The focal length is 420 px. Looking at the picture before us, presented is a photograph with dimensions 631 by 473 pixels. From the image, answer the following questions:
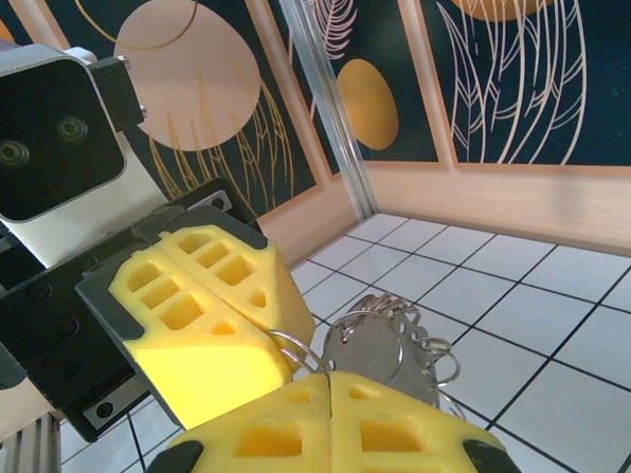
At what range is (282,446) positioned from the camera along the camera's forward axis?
0.072 meters

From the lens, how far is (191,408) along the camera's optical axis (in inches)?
4.33

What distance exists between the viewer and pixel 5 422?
0.671 m

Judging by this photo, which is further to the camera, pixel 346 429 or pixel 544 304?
pixel 544 304

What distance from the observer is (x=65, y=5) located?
0.631 m

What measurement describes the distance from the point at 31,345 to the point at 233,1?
0.774 meters

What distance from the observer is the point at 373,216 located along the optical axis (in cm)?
92.4

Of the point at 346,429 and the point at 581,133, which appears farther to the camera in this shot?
the point at 581,133

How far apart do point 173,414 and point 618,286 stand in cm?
53.7

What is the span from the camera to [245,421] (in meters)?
0.070

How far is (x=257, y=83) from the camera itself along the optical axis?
804 mm

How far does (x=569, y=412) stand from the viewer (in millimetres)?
372

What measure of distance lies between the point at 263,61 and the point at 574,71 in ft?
1.749

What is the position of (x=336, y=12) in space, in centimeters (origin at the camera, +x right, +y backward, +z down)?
(3.7, -75.2, -40.3)

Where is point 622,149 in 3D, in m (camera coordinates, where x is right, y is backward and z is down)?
(0.363, -0.486, -0.103)

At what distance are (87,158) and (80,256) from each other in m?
0.033

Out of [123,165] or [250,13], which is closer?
[123,165]

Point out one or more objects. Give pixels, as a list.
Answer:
- keyring (392, 333)
